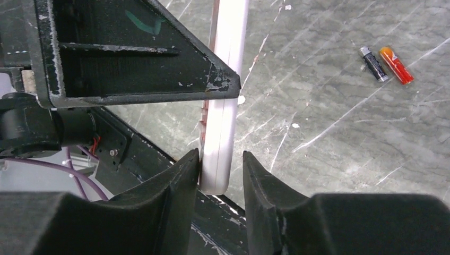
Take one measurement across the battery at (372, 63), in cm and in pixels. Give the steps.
Physical size ~ 4.1 cm
Edges: (362, 47), (384, 81)
Apparent size = sqrt((384 - 362)**2 + (81 - 47)**2) = 40 px
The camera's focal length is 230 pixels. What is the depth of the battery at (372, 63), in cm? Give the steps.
Depth = focal length * physical size / apparent size = 230 * 4.1 / 40 = 23.6 cm
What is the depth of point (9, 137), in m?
0.293
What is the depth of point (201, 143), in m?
0.135
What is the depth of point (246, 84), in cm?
30.3
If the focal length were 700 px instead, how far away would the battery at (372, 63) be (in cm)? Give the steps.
Depth = focal length * physical size / apparent size = 700 * 4.1 / 40 = 71.7 cm
